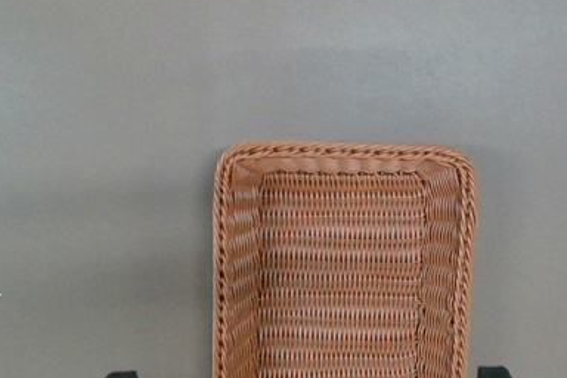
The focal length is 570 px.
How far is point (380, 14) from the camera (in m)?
0.57
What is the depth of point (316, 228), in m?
0.59
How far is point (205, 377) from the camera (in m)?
0.61
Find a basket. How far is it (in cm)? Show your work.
Position in the image: (341, 241)
Edges: (216, 313), (467, 315)
Apparent span = sqrt((467 - 216)^2 + (315 - 313)^2) = 251 px
True span: about 23.8 cm
Distance = focal length * true span / apparent span = 570 * 23.8 / 251 = 54.0 cm
